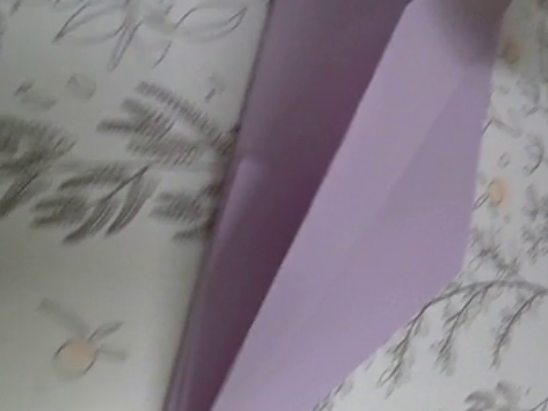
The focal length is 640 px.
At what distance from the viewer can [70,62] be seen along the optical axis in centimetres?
14.1

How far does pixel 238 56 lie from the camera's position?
0.547 ft

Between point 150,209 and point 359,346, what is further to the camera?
point 359,346

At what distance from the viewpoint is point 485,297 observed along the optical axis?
0.223 m

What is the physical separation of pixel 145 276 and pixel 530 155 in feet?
0.551

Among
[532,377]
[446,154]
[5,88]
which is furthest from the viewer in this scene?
[532,377]

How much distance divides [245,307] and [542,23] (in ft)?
0.592

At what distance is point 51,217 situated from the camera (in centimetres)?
13.6

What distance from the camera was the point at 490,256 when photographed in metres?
0.226

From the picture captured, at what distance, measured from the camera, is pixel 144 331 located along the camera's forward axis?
0.146 meters

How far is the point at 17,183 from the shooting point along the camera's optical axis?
132mm

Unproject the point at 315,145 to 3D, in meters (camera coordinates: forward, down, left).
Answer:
(0.174, -0.016, -0.012)

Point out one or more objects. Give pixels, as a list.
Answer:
- paper plane (354,190)

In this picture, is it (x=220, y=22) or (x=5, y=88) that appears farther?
(x=220, y=22)

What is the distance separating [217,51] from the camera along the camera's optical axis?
0.535 ft

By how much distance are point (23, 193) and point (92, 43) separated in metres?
0.036

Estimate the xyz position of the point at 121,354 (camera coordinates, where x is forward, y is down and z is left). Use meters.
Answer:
(0.142, 0.033, 0.034)
